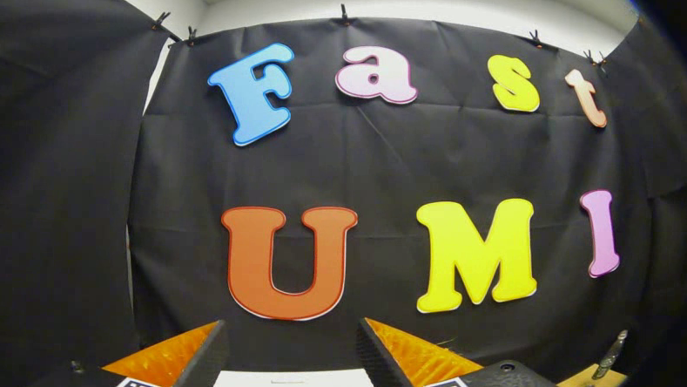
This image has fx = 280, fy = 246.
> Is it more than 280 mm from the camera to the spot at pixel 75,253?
yes
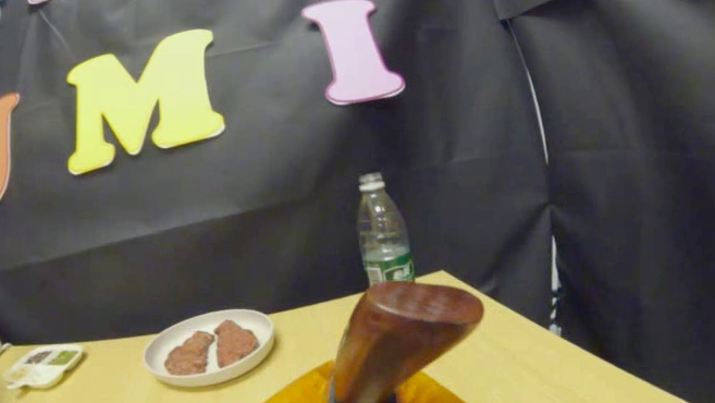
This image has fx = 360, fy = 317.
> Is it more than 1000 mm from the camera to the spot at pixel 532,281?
no
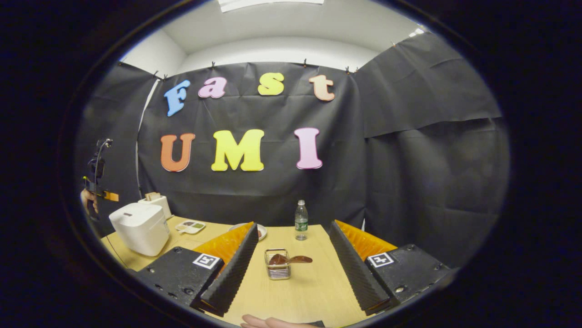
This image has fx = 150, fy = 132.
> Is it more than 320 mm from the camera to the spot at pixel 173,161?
yes
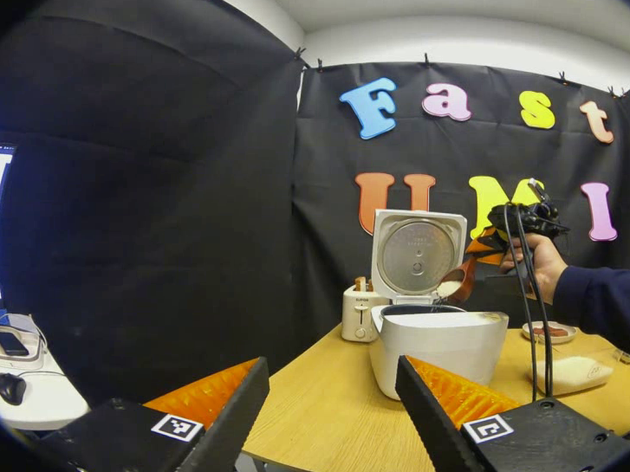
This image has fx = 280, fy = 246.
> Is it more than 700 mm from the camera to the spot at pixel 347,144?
yes
